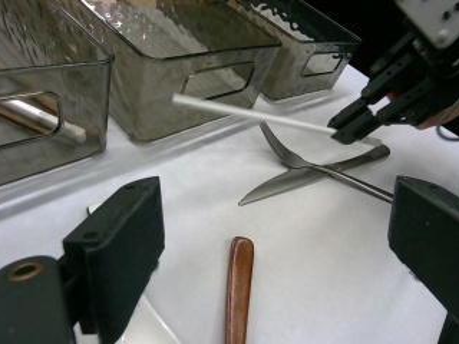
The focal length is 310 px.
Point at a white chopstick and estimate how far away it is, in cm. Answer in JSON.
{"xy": [181, 99], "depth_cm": 23.6}
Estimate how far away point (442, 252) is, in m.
0.077
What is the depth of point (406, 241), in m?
0.089
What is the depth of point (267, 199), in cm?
25.5
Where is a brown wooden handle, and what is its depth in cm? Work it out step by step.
Location: (243, 247)
Edges: (226, 289), (250, 291)
Span in the image = √((250 - 226)² + (291 - 289)²) = 24 px
Real span ≈ 1.5 cm
Depth = focal length × real span / span in the image = 310 × 1.5 / 24 = 19.4 cm
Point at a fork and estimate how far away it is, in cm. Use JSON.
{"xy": [291, 159], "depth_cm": 29.9}
